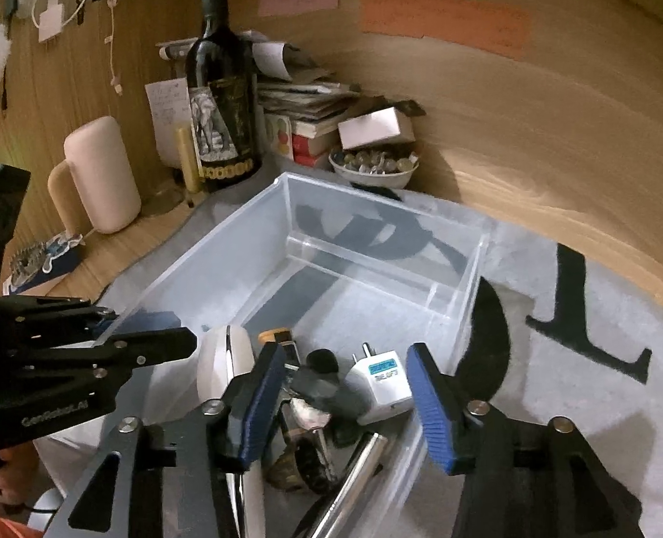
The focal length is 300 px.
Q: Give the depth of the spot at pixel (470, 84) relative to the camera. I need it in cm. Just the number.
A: 27.0
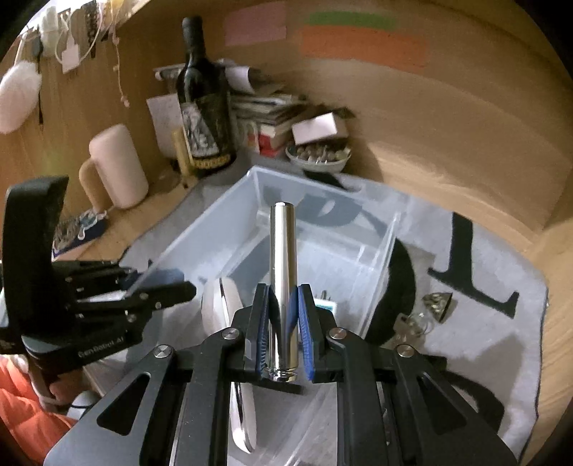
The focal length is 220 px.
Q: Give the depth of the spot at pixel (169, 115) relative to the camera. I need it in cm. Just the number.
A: 34.0
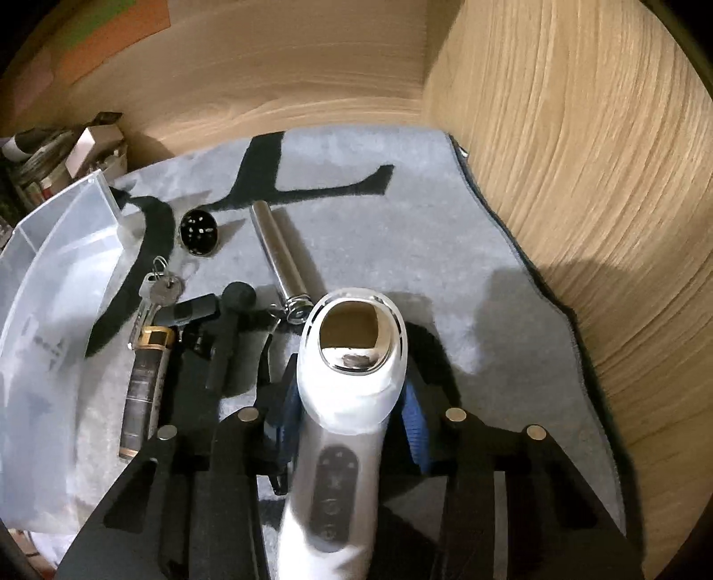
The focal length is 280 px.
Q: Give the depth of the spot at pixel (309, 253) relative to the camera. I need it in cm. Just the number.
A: 17.0
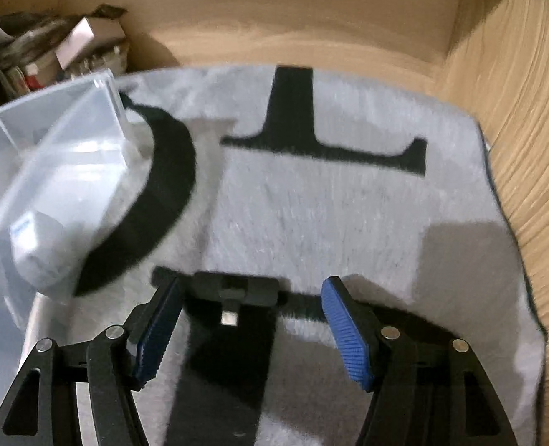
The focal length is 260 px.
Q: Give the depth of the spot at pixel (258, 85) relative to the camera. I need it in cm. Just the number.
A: 23.1
